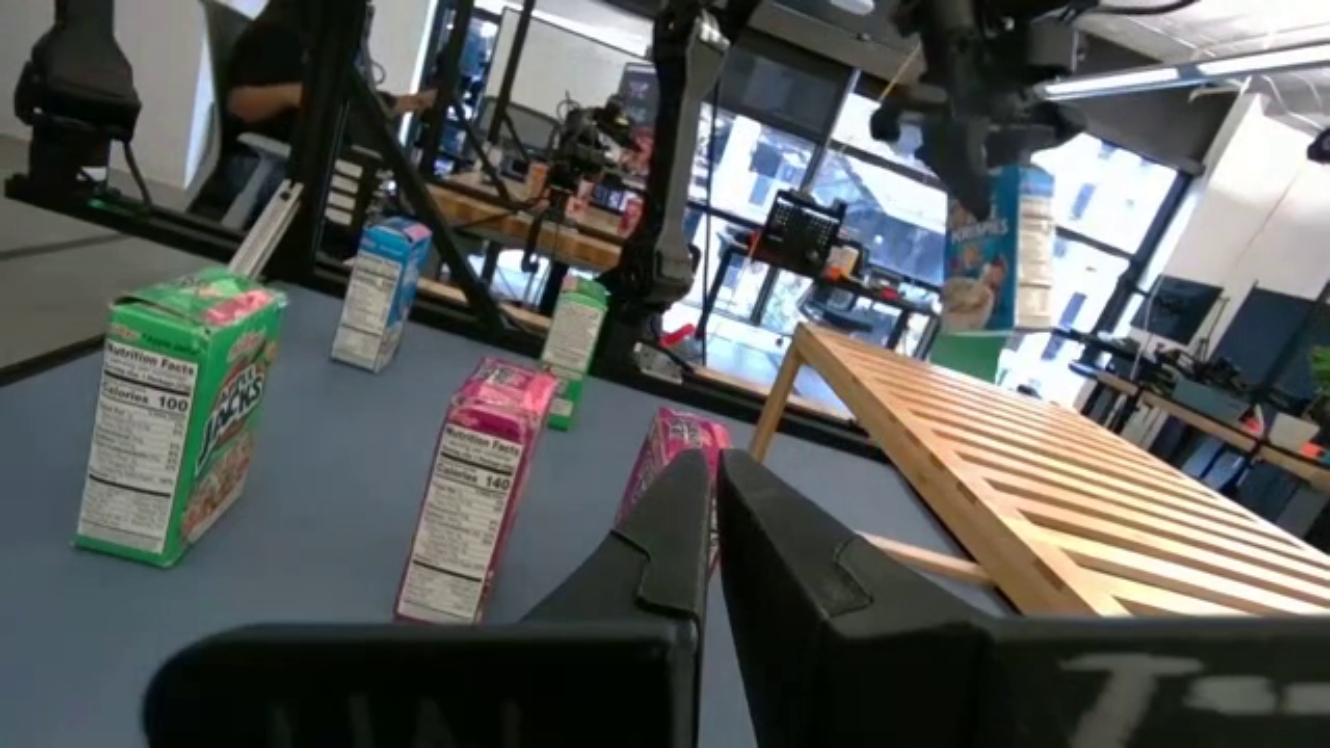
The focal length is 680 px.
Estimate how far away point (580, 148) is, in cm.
173.4
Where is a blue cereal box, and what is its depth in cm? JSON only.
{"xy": [395, 239], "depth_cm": 54.6}
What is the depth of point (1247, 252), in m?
4.129
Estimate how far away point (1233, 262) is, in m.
4.163
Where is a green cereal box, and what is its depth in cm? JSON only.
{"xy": [192, 335], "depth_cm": 27.0}
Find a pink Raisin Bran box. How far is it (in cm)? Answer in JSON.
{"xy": [506, 395], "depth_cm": 30.8}
